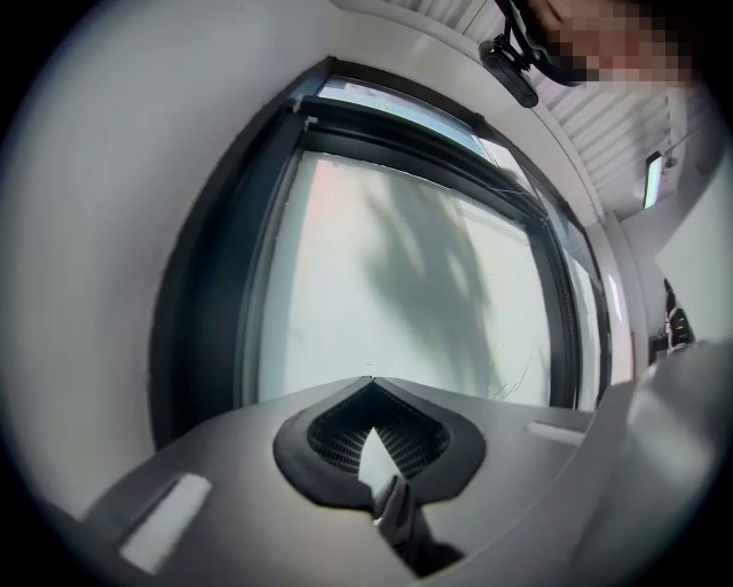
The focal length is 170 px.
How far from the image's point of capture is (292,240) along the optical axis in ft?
0.837

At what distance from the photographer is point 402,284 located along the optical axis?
0.296m

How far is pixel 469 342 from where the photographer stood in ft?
1.022

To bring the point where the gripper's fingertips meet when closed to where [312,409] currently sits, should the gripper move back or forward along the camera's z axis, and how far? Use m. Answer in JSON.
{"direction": "back", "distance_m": 0.044}

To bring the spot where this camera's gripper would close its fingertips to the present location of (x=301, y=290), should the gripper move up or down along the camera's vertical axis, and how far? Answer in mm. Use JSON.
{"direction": "up", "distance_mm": 55}

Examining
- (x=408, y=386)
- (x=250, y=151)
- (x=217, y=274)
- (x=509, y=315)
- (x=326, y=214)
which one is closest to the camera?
(x=408, y=386)

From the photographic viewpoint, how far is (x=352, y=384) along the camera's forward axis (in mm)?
94

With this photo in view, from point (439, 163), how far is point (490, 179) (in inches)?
6.51

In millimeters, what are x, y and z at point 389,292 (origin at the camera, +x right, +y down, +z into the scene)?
(37, 2, 285)

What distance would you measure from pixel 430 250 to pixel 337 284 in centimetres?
20.2

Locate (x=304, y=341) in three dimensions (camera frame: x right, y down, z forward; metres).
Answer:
(-0.088, 0.068, 0.227)

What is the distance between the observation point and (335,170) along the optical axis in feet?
1.030

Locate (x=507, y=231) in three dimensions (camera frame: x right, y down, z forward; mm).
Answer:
(468, -204, 468)

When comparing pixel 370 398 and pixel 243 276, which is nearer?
pixel 370 398

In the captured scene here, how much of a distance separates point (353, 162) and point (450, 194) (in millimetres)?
267

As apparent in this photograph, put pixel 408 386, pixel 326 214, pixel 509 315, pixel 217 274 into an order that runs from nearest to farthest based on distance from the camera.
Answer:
pixel 408 386 → pixel 217 274 → pixel 326 214 → pixel 509 315

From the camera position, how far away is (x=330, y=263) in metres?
0.266

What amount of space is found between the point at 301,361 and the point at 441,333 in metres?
0.239

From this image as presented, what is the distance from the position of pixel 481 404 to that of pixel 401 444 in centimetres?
5.1

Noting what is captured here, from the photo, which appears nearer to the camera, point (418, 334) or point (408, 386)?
point (408, 386)

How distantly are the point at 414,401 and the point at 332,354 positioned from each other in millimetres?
181

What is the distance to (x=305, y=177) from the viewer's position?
0.949 feet

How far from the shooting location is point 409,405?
0.071 meters

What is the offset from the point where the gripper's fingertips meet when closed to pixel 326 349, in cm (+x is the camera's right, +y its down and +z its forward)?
(-6.5, 2.8, 12.4)

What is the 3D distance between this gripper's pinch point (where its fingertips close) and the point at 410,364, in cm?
17.9

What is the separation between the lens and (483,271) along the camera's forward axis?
375 mm
